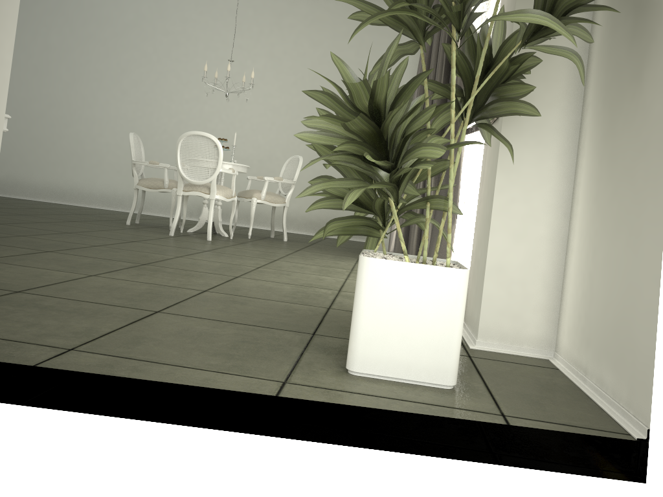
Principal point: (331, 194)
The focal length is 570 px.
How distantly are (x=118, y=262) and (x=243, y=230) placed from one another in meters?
4.63

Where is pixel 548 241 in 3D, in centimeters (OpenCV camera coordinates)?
(86, 18, 226)

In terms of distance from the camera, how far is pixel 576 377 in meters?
1.96

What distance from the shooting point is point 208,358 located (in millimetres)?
1687

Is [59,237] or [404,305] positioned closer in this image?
[404,305]

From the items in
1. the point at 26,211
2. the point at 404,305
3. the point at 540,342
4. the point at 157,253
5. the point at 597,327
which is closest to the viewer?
the point at 404,305

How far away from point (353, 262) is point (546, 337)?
304cm

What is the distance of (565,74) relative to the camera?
227 centimetres

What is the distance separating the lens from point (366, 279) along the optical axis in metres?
1.70

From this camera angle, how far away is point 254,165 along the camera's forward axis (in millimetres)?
8909

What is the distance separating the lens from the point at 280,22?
894 centimetres

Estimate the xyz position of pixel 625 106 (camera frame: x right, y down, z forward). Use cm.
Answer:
(94, -28, 183)

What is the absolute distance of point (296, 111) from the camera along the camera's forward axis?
887 cm

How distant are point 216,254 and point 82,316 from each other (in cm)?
249

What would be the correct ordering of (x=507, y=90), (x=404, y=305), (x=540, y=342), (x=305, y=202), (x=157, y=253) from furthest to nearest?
(x=305, y=202), (x=157, y=253), (x=540, y=342), (x=507, y=90), (x=404, y=305)

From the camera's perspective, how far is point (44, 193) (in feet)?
30.3

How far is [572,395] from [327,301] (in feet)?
4.57

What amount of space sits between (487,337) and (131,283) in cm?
168

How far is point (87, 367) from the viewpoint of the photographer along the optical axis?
58.3 inches

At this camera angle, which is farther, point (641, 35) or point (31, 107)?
point (31, 107)

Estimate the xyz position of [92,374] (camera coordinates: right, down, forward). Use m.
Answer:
(-0.72, 0.54, 1.73)

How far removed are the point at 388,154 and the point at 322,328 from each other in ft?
3.07

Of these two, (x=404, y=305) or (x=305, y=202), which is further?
(x=305, y=202)
